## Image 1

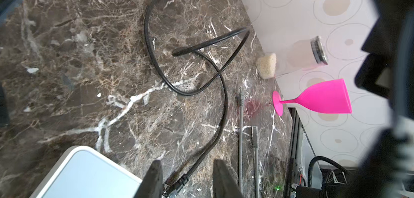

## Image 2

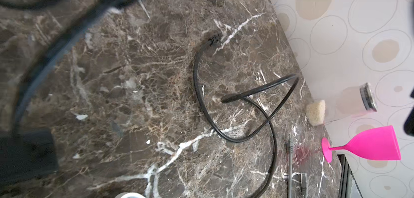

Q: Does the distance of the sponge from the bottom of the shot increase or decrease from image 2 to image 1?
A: increase
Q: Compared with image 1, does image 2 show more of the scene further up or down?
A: up
